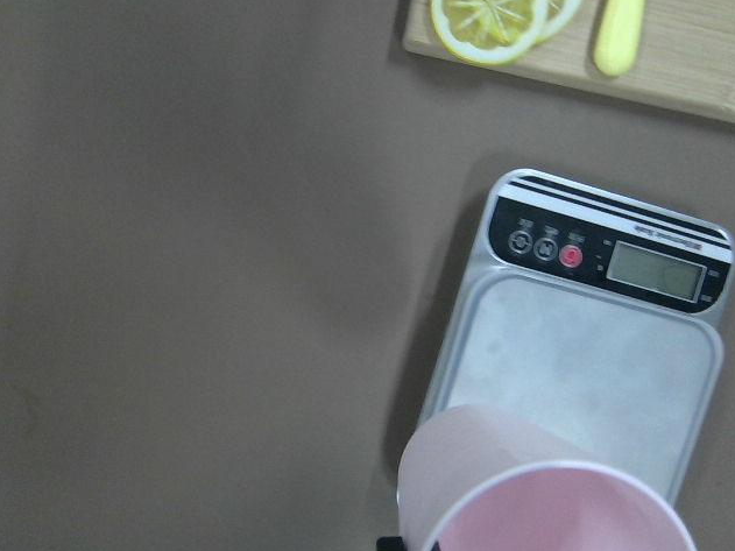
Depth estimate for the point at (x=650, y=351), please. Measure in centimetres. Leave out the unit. 28.5
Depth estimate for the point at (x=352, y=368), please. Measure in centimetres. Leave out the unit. 31.1
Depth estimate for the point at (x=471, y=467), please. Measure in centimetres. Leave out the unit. 16.8
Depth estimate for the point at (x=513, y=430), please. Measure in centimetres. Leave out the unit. 20.0
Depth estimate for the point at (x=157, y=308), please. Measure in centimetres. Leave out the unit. 29.9
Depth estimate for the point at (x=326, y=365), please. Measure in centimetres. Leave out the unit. 30.9
